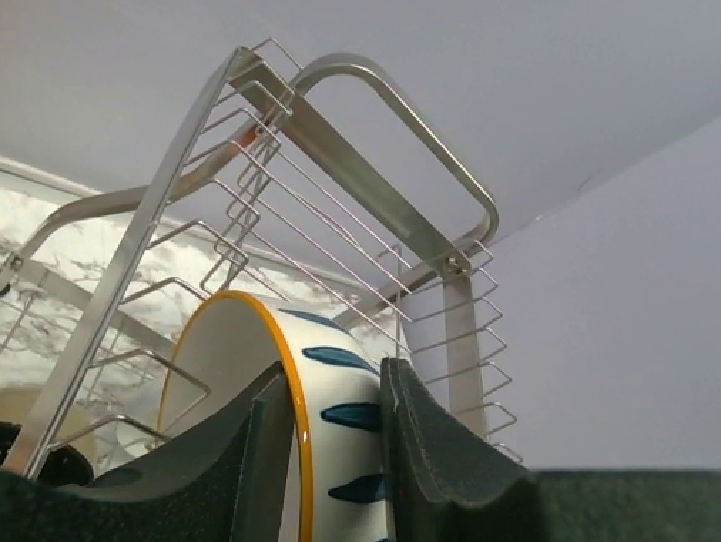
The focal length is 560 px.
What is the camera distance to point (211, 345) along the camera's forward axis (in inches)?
7.55

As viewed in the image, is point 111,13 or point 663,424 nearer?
point 111,13

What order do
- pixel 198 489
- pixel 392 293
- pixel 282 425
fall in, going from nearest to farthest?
pixel 198 489
pixel 282 425
pixel 392 293

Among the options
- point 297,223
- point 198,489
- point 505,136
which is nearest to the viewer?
point 198,489

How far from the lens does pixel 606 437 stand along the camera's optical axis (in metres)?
0.83

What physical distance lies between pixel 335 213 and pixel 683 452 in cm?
59.8

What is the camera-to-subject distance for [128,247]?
228mm

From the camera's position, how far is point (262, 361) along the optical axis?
0.582 ft

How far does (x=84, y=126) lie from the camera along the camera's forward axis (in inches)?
23.86

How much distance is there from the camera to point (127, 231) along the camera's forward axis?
0.804ft

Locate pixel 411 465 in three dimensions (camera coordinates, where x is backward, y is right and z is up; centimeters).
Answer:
(-7.8, 0.7, -2.8)

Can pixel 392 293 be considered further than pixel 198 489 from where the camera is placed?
Yes

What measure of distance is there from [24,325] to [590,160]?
0.79 meters

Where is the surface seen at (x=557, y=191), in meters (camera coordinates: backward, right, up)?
(-0.932, 0.328, 0.130)

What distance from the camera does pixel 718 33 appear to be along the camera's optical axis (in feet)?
2.27

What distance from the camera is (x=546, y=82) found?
699 millimetres

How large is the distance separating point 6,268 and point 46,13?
0.756 feet

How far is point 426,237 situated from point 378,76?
0.448 feet

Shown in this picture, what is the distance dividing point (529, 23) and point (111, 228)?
0.53 m

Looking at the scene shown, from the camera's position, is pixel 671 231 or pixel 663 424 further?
pixel 671 231

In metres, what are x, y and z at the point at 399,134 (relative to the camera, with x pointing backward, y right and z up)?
(-0.727, 0.050, 0.174)

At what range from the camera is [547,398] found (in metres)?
0.91

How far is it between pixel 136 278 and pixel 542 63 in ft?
1.79
